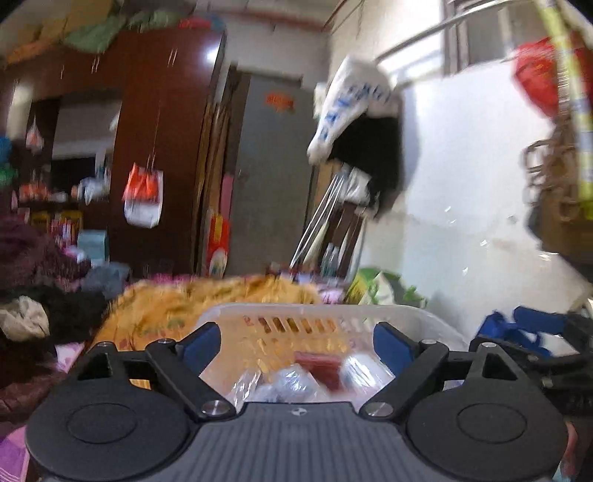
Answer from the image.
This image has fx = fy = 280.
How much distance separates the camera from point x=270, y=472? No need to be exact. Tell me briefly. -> The distance from the camera to point x=270, y=472 is 4 cm.
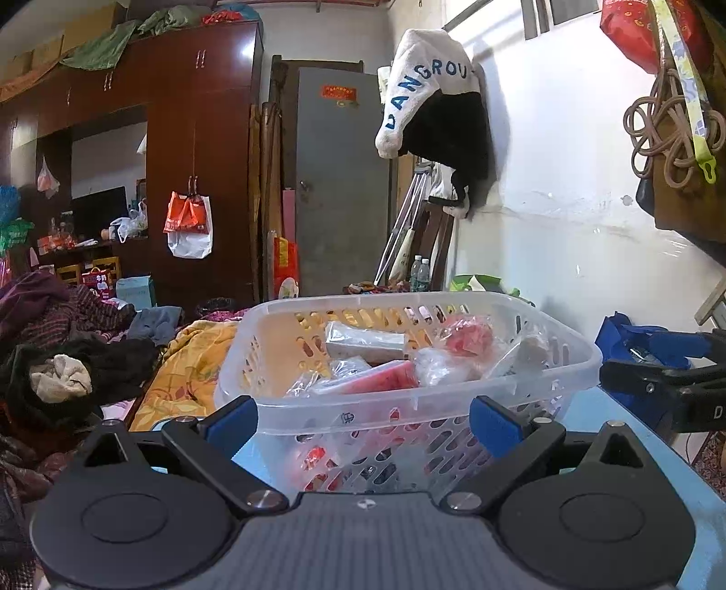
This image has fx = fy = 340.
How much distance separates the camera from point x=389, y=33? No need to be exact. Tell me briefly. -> The distance from the camera to point x=389, y=33 is 216 cm.
